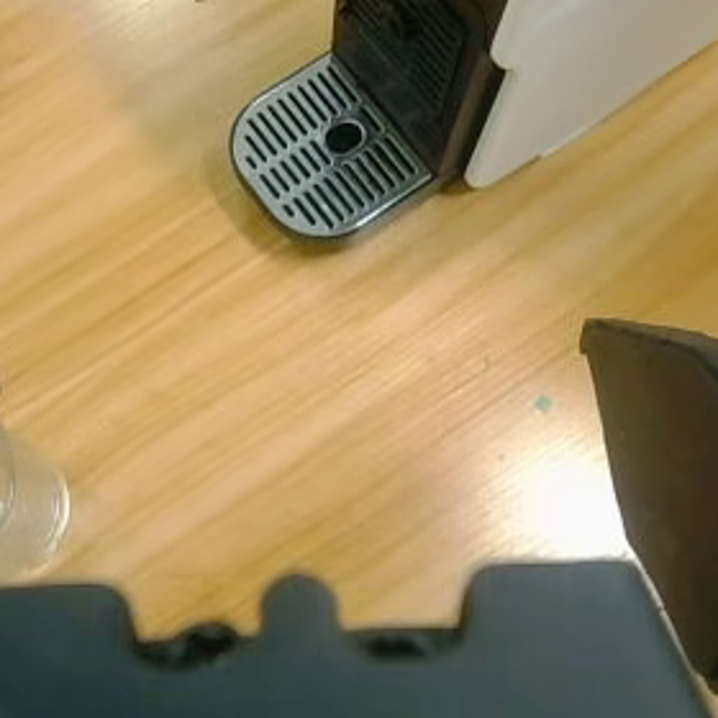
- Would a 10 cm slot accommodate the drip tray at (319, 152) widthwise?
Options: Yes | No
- Yes
